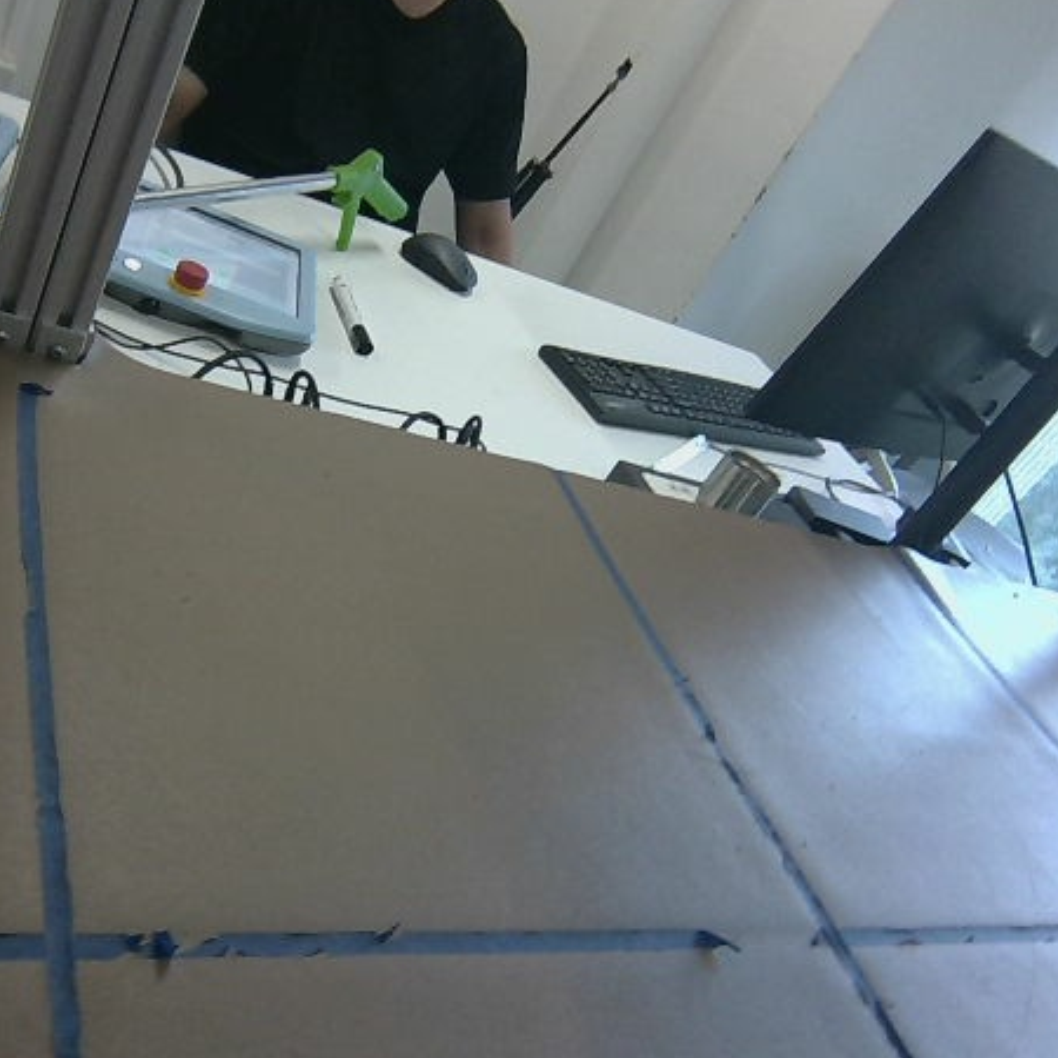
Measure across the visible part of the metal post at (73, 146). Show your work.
Real size ≈ 6.1 cm
Edge pixels: (24, 130), (141, 170)
Size in the image = √((141 - 24)² + (170 - 130)²) = 124 px
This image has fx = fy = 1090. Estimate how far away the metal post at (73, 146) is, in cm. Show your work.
Depth = focal length · real size / size in the image = 1090 · 6.1 / 124 = 53.6 cm
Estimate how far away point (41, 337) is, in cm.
62.8
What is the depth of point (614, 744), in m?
0.609
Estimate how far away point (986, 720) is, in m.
0.849
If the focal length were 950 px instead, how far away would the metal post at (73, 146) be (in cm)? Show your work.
Depth = focal length · real size / size in the image = 950 · 6.1 / 124 = 46.7 cm
